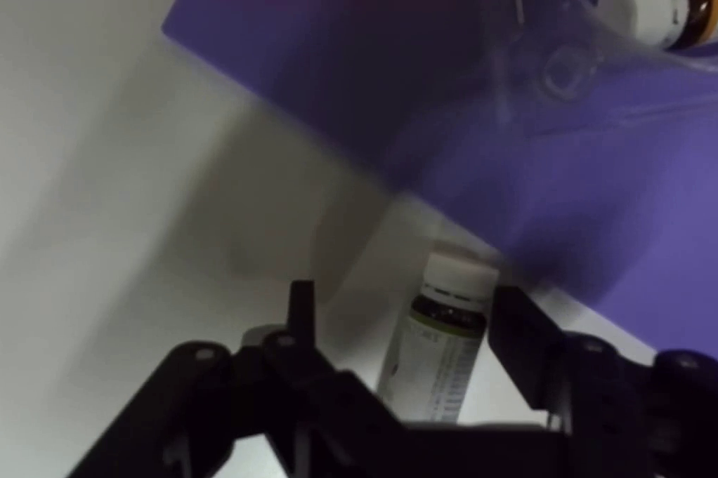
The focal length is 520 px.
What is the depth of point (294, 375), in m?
0.105
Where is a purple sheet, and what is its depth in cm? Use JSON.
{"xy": [682, 239], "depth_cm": 17.5}
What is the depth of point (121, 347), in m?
0.178
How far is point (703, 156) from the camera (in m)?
0.170
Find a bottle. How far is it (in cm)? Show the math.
Pixel: (438, 359)
Edges: (397, 325), (478, 350)
Size in pixels = √((478 − 397)² + (350 − 325)²) = 85 px
Actual size ≈ 2.7 cm
Depth = focal length × actual size / size in pixels = 520 × 2.7 / 85 = 16.5 cm
